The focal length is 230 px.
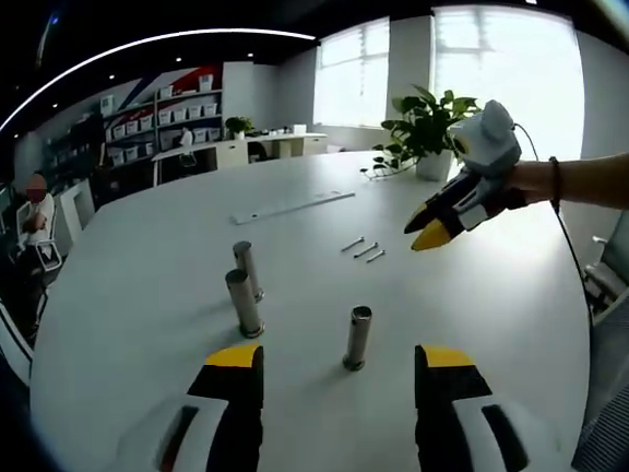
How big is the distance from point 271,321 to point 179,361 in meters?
0.10

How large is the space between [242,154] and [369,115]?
6.160 ft

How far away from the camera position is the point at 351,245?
34.0cm

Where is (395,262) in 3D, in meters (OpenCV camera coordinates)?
(0.111, 0.036, 0.300)

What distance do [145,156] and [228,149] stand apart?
270.0cm

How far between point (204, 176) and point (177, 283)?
67.4 cm

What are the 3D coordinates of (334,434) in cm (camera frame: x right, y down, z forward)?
(1.0, 13.5, 11.4)

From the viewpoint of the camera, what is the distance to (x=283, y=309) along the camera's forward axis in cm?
22.8

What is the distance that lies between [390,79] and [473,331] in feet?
10.30

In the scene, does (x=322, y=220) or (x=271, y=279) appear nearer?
(x=271, y=279)

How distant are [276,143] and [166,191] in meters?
3.15

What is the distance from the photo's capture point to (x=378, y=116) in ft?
9.43

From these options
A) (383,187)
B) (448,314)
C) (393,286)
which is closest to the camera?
(448,314)

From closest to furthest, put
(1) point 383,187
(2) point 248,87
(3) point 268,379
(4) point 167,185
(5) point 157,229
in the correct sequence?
(3) point 268,379, (5) point 157,229, (1) point 383,187, (4) point 167,185, (2) point 248,87

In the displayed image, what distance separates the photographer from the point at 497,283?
24.5 cm

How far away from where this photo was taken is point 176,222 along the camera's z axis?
0.43 metres

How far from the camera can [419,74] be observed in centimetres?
201.9

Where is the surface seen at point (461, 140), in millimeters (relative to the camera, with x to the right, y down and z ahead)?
(158, -108, 200)

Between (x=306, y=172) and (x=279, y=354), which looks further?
(x=306, y=172)

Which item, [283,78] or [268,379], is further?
[283,78]

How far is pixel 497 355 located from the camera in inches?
5.89

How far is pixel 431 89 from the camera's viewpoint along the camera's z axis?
2008mm

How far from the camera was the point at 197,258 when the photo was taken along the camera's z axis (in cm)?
31.0
